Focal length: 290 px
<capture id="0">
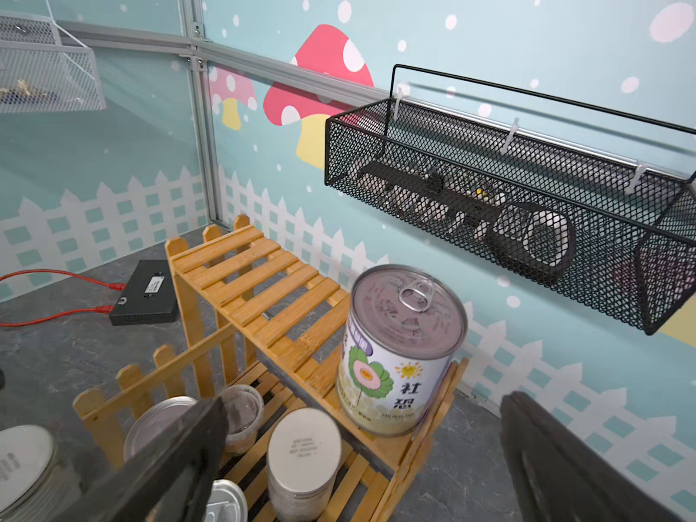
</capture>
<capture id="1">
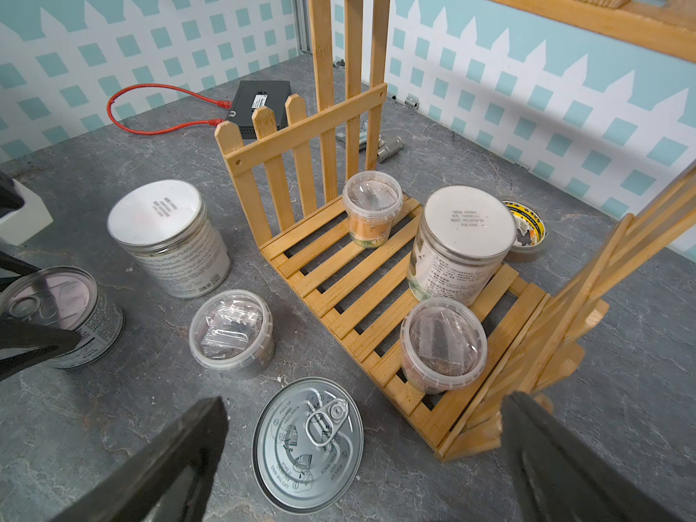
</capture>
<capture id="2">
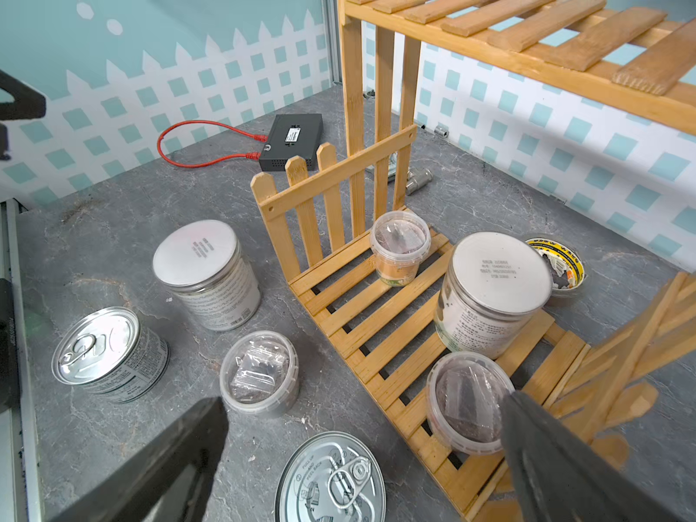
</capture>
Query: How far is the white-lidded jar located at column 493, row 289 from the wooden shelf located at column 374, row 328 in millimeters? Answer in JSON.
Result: {"value_mm": 144}
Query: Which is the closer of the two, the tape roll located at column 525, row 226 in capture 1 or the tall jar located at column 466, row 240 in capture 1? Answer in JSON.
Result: {"value": "tall jar"}
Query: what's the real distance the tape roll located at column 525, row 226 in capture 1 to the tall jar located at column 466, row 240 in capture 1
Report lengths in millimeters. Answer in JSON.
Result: {"value_mm": 223}
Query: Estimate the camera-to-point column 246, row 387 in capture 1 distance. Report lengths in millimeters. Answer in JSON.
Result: {"value_mm": 303}
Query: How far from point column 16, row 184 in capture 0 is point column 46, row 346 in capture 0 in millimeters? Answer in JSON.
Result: {"value_mm": 288}
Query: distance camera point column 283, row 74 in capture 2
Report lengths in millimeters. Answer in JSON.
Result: {"value_mm": 723}
